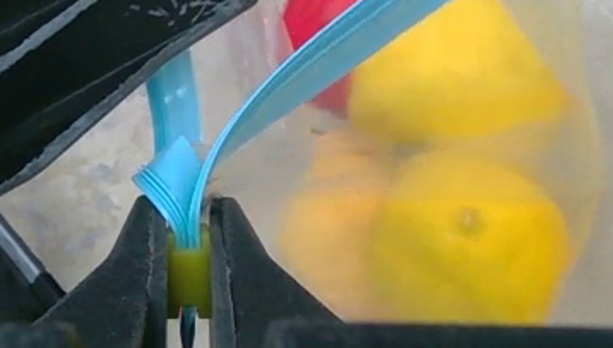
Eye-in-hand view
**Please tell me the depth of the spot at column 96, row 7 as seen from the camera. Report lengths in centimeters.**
Its depth is about 14.7 cm.

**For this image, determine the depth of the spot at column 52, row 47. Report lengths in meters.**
Close to 0.145 m.

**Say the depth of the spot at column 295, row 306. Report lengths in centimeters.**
It's about 9.2 cm away.

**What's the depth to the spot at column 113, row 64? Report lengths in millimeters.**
It's about 157 mm away.

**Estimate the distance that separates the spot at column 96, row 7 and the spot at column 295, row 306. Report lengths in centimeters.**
It's about 8.6 cm.

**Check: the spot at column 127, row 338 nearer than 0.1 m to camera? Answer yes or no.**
yes

